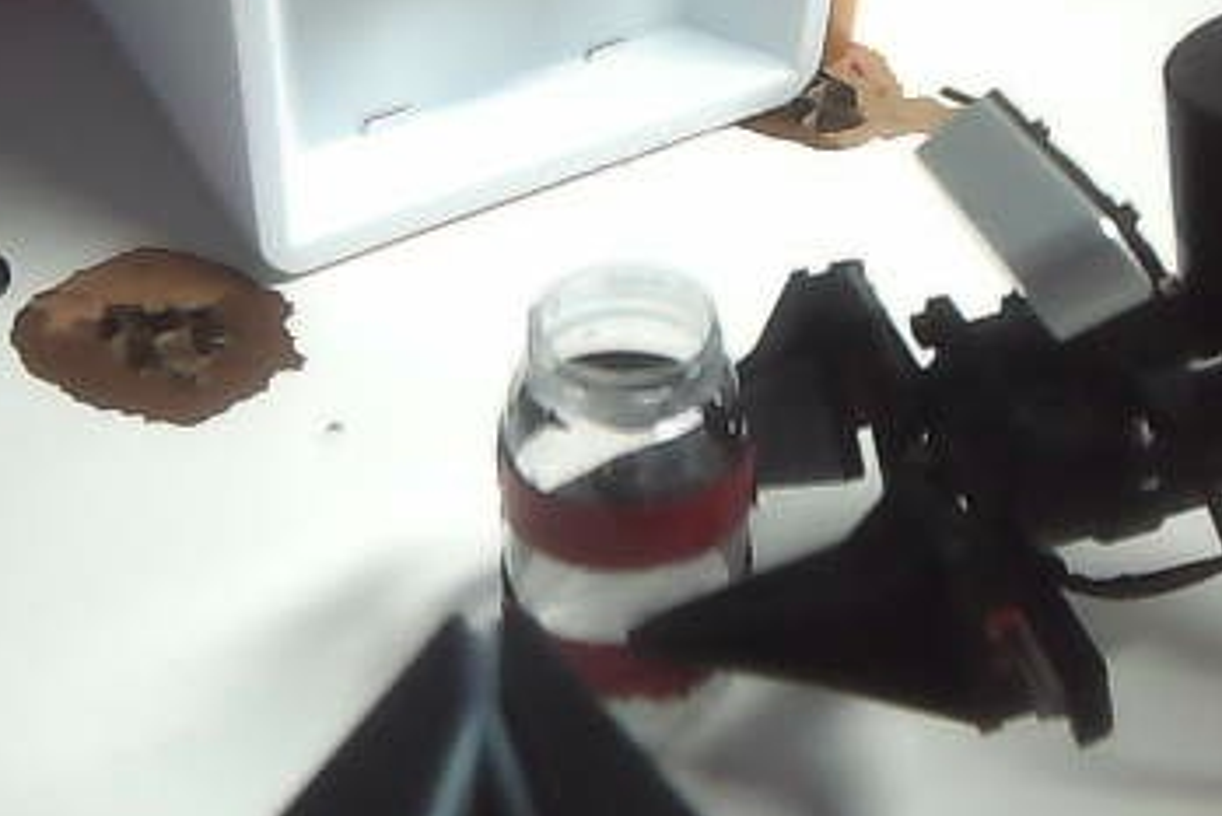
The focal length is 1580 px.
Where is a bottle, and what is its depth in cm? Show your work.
Position in the image: (625, 457)
Opposite edges: (505, 500), (751, 500)
Size in the image = 751 − 505 = 246 px
Physical size ≈ 5.9 cm
Depth = focal length × physical size ÷ size in the image = 1580 × 5.9 ÷ 246 = 37.9 cm
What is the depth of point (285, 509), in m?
0.509
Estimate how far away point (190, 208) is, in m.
0.625
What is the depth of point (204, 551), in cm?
49.8
